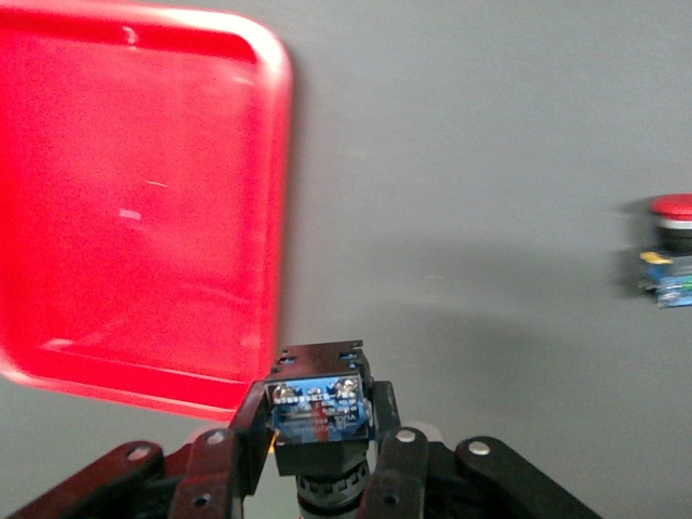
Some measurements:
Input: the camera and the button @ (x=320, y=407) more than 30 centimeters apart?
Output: nope
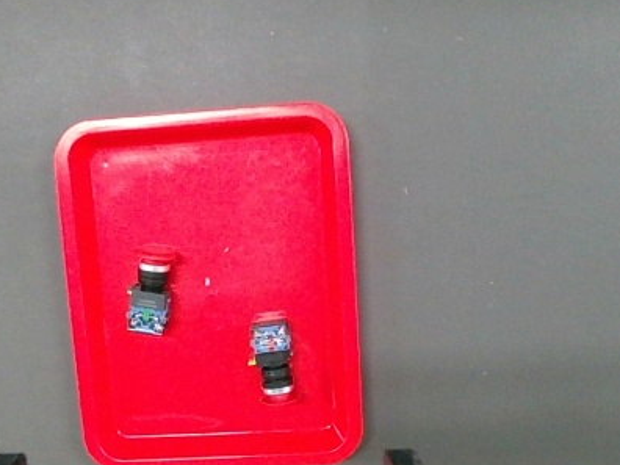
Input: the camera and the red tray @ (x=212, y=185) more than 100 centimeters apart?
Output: nope
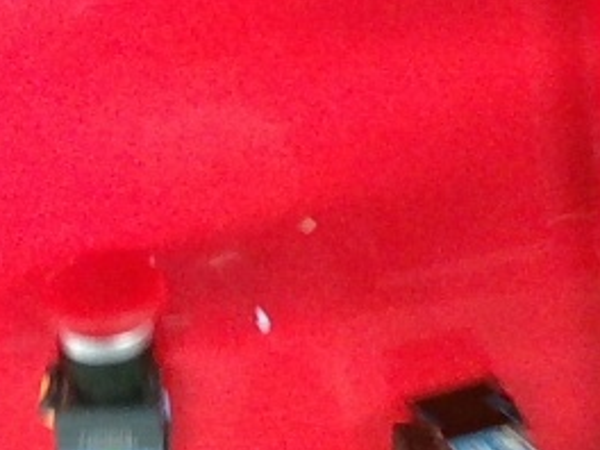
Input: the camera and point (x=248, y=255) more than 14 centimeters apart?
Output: yep
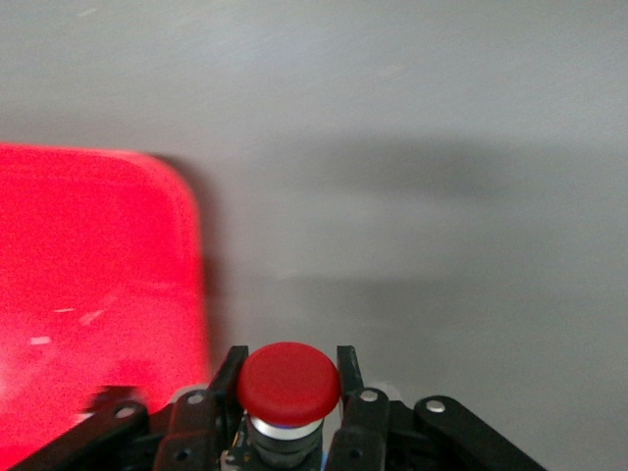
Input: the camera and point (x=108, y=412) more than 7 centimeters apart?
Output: yep
